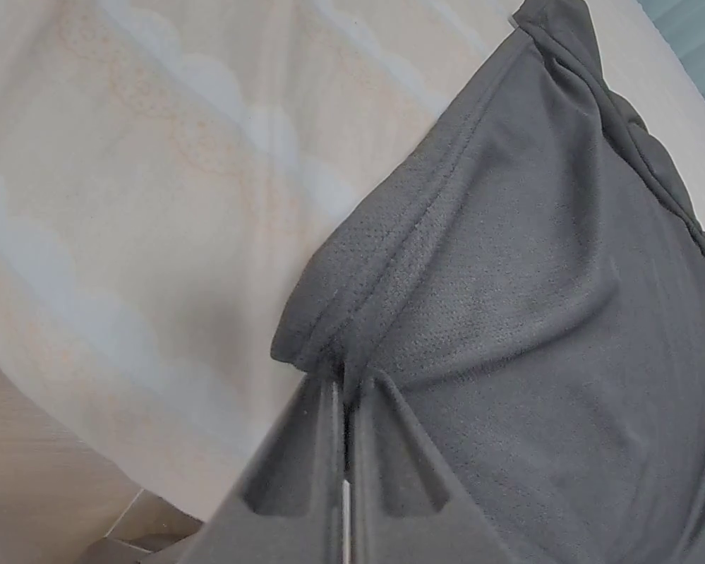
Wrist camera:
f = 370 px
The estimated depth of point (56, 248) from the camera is 8.0cm.
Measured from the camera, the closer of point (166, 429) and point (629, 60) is point (166, 429).
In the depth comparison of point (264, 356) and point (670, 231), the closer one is point (264, 356).
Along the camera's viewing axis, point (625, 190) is 22.3cm out.
